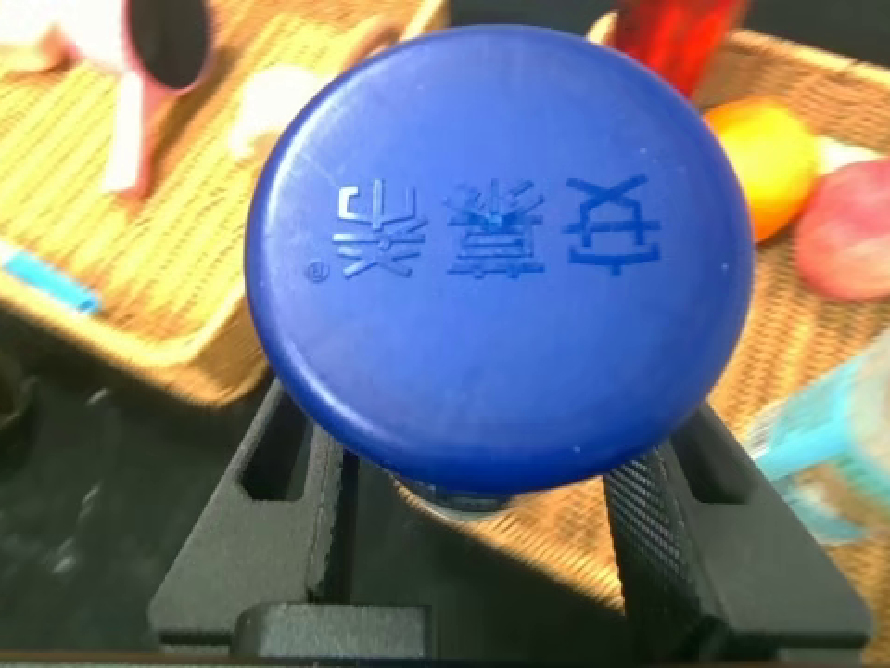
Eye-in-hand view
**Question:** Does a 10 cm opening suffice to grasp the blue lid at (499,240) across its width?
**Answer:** yep

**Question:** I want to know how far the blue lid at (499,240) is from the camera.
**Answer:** 0.067 m

